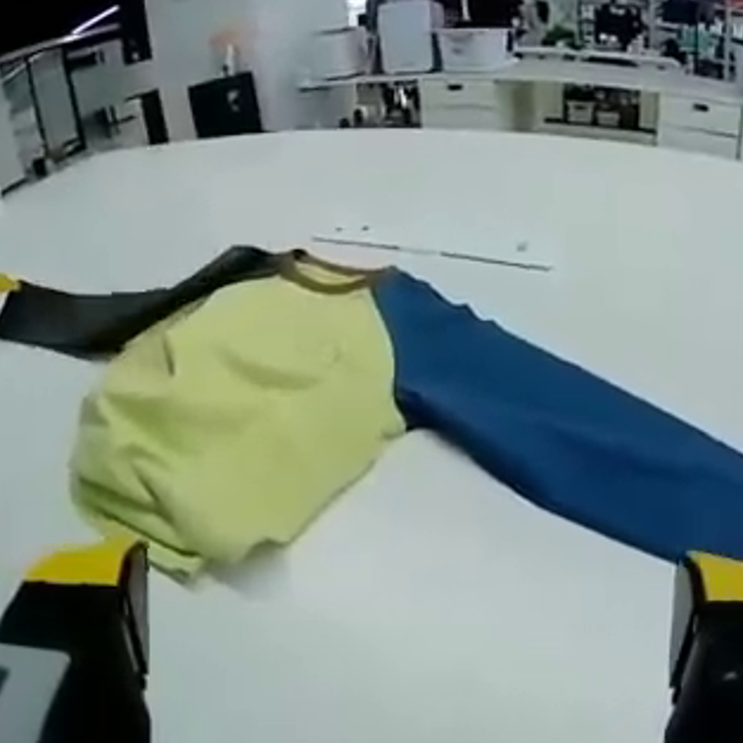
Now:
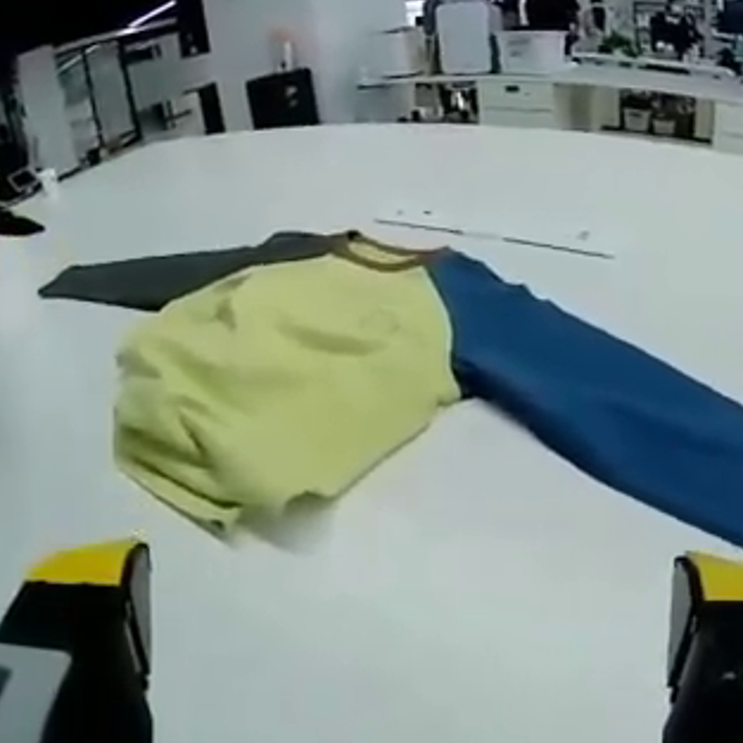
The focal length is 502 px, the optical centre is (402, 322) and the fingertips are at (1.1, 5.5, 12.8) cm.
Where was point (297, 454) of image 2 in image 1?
[249, 500]
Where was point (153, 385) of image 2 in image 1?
[104, 435]
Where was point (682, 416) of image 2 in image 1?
[627, 437]
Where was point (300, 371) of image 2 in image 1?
[246, 410]
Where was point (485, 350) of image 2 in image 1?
[428, 377]
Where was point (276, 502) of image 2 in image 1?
[235, 551]
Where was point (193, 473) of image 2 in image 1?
[152, 522]
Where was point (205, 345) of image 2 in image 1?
[150, 390]
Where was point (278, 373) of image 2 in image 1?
[226, 414]
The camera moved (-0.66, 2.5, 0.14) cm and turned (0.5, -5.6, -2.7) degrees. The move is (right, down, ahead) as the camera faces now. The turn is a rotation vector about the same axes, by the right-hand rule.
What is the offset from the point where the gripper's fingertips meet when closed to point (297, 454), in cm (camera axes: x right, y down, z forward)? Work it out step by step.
In image 1: (249, 500)
Lens distortion: too large to triangulate
Depth ≈ 28.0 cm
Right of the camera ≈ -6.1 cm
Down from the camera ≈ 7.7 cm
From the fingertips = (right, down, depth) - fingertips = (-6.1, 7.7, 28.0) - (1.1, 5.5, 12.8) = (-7.2, 2.2, 15.2) cm
Between the fingers? no
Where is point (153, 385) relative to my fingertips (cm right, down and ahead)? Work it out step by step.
In image 1: (104, 435)
Lens distortion: too large to triangulate
Depth ≈ 29.0 cm
Right of the camera ≈ -15.9 cm
Down from the camera ≈ 4.0 cm
From the fingertips = (right, down, depth) - fingertips = (-15.9, 4.0, 29.0) - (1.1, 5.5, 12.8) = (-17.0, -1.5, 16.2) cm
Between the fingers? no
